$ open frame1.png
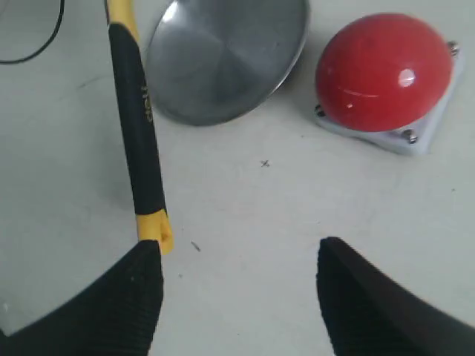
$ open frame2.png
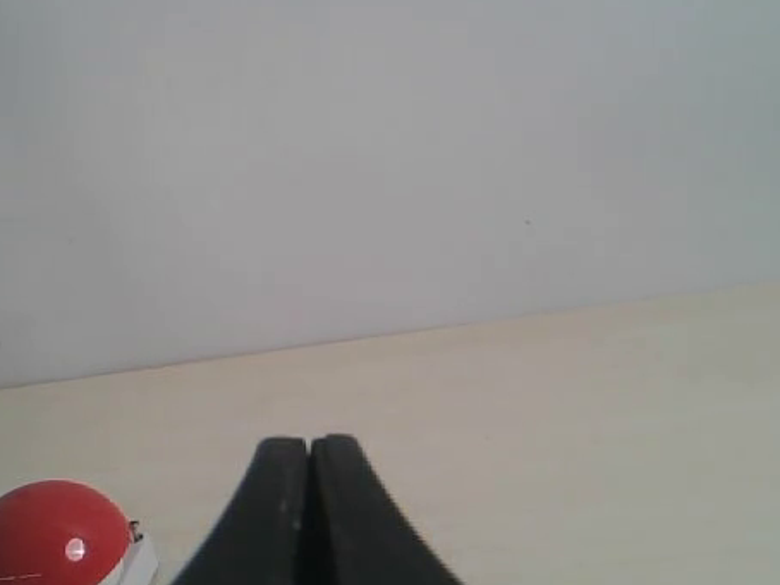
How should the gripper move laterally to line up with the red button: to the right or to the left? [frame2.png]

left

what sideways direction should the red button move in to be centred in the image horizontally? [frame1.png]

left

